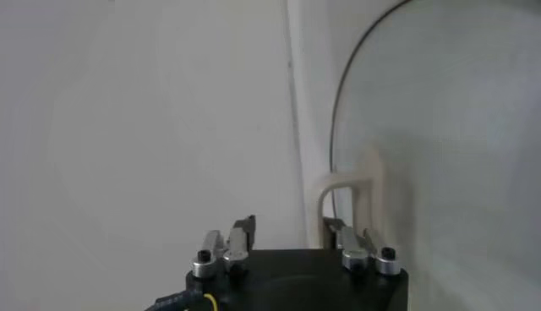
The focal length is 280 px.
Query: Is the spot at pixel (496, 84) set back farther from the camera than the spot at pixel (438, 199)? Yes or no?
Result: no
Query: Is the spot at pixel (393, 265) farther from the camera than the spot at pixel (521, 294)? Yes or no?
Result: yes
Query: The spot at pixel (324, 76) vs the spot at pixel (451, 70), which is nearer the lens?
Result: The nearer one is the spot at pixel (451, 70).
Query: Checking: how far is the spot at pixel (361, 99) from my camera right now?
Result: 0.24m from the camera.
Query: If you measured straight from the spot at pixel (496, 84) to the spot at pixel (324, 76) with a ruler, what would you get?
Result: About 0.23m.
